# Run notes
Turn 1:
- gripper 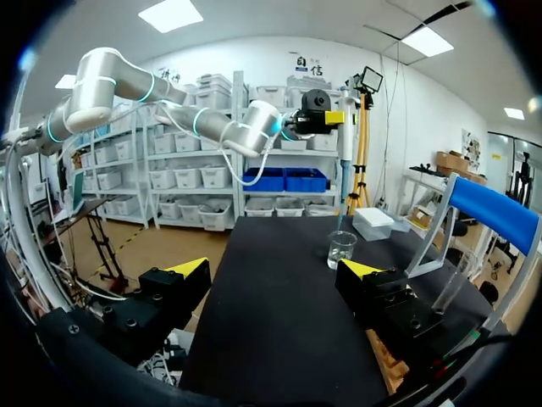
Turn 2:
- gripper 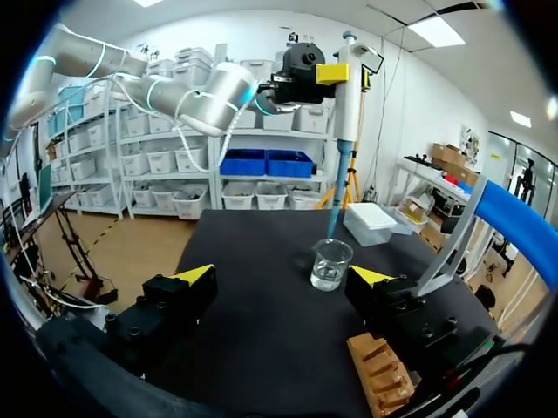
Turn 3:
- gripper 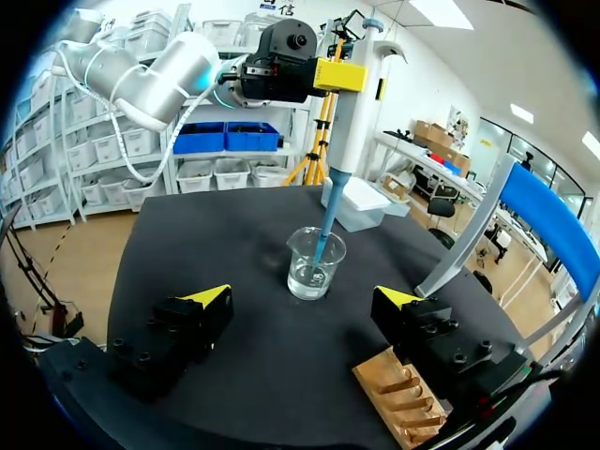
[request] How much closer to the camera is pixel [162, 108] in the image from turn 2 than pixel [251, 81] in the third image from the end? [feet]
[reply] 5.3 feet
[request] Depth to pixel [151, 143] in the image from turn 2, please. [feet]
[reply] About 5.8 feet
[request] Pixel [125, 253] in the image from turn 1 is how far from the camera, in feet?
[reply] About 4.6 feet
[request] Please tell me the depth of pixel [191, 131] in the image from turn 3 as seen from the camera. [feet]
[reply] About 4.9 feet
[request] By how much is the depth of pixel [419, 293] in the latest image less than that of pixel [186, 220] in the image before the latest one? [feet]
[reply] 5.0 feet
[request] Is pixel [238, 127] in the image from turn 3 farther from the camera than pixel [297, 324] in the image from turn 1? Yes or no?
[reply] Yes
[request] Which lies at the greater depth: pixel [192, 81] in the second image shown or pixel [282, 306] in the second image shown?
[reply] Pixel [192, 81] in the second image shown
